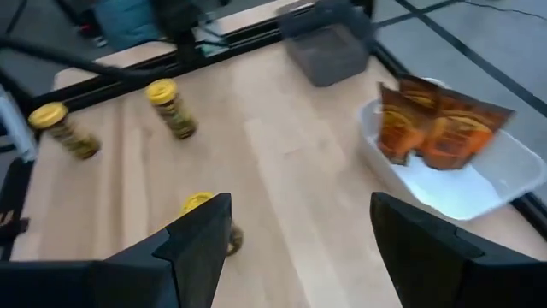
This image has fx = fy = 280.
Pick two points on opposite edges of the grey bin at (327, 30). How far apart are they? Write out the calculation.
Physical size ≈ 17.5 cm
Edge pixels: (287, 51), (372, 23)
Apparent size = sqrt((372 - 287)^2 + (51 - 23)^2) = 89 px
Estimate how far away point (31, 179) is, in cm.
52.5
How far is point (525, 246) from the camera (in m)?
0.331
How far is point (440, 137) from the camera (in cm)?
36.7
